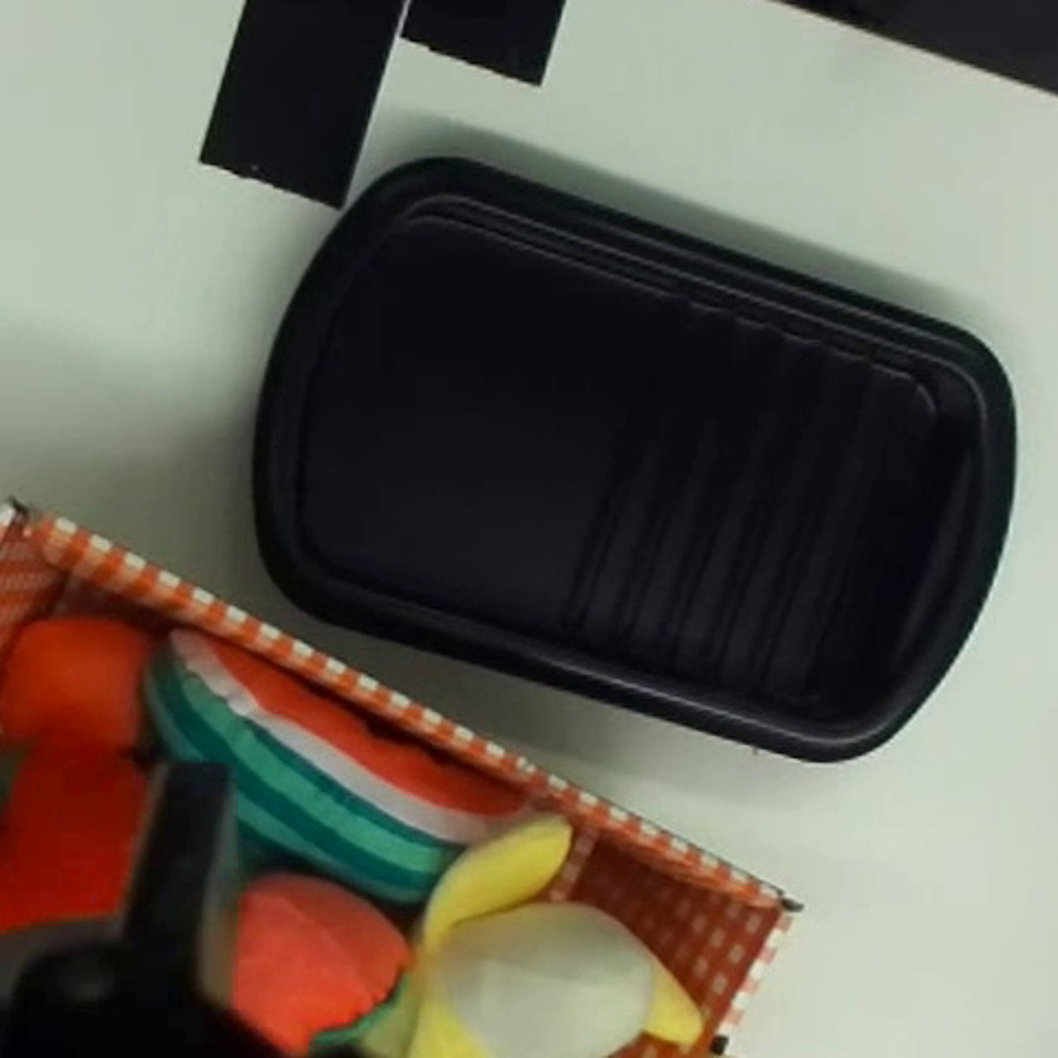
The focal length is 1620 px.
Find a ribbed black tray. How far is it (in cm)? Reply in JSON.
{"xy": [452, 448], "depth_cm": 55.1}
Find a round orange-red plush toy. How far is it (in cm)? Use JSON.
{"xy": [71, 679], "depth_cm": 49.1}
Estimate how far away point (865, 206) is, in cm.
56.0
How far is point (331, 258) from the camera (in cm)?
51.2
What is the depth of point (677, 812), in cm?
58.3
